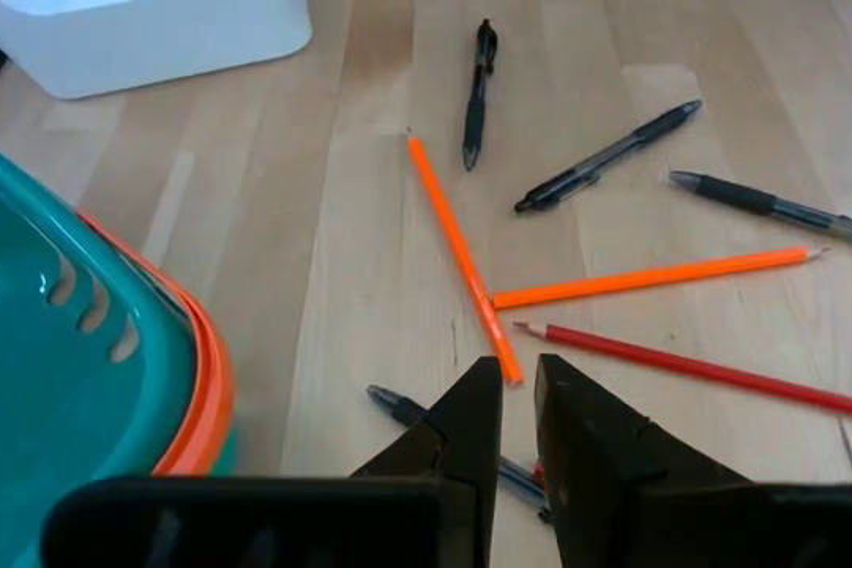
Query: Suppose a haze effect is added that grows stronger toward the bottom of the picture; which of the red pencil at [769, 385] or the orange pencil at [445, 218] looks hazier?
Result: the red pencil
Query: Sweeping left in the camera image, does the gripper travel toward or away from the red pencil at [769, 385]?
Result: away from
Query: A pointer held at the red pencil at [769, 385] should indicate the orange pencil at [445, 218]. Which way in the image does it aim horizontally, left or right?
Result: left
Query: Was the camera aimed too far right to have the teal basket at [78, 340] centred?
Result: yes
